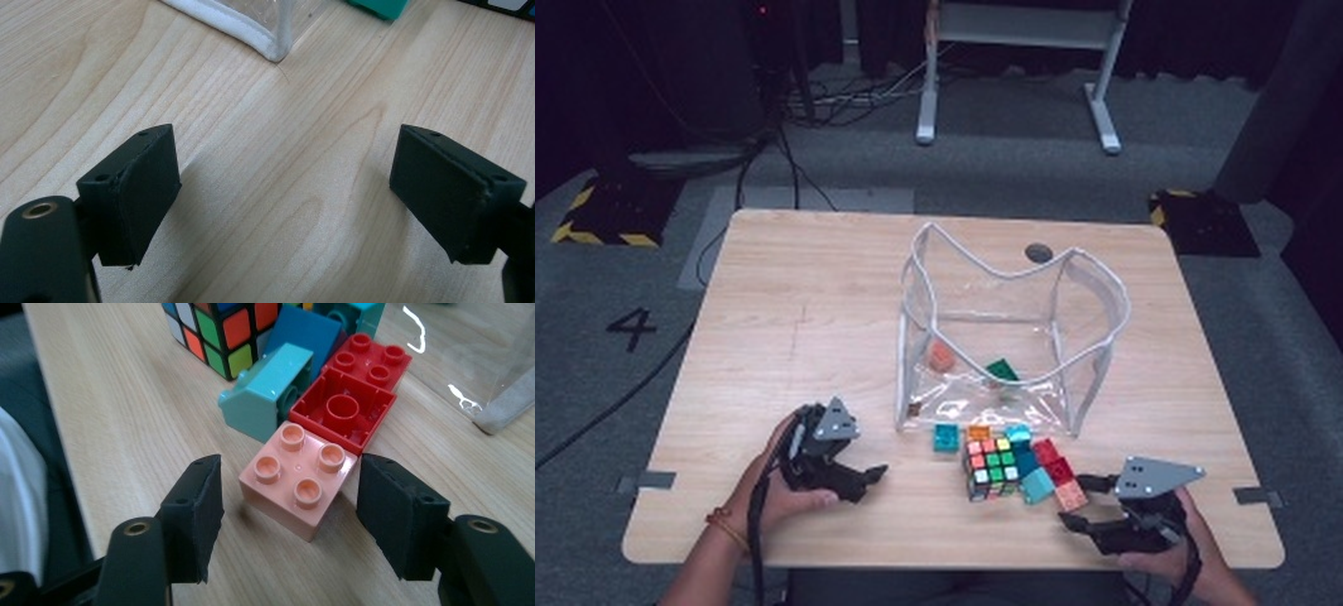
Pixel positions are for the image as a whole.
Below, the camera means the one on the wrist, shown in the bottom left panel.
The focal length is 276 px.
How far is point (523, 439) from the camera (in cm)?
12.3
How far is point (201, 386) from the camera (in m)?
0.148
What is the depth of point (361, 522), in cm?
10.5
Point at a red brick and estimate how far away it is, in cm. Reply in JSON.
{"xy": [341, 413], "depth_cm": 11.6}
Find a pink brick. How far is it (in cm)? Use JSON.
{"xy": [297, 478], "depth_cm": 9.7}
